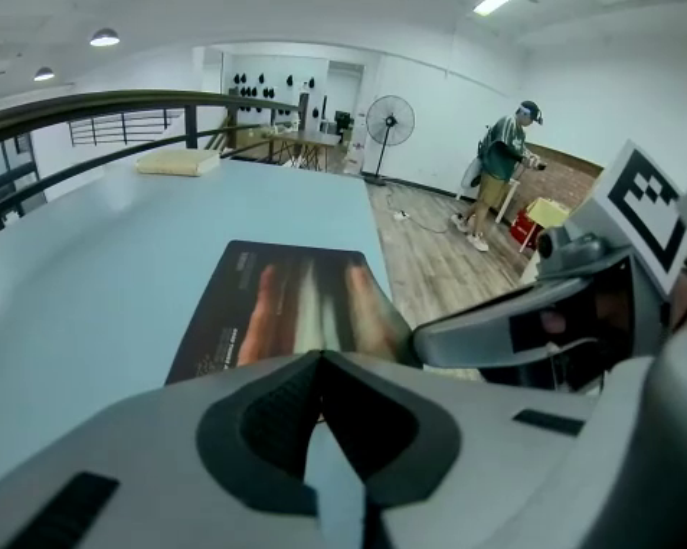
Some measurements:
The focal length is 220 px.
Question: the depth at the standing fan at pixel 388,127? Answer in a sentence.
Answer: Its depth is about 2.89 metres.

Question: From this vantage point, how far off is the spot at 326,265? Answer in a sentence.
Answer: I'd say 0.28 metres.

Question: what depth is the spot at 147,275 at
Tell me briefly.
Answer: Somewhere near 0.19 metres.

Question: Range to the spot at 452,241? Tell me briefly.
Answer: 2.21 metres.

Question: How big is the depth gap between the spot at 457,85 and the spot at 153,350? Tell me briefly.
Answer: Around 2.35 metres, I think.

Question: What's the depth to the spot at 487,78? Tell me briefly.
Answer: Close to 2.33 metres.

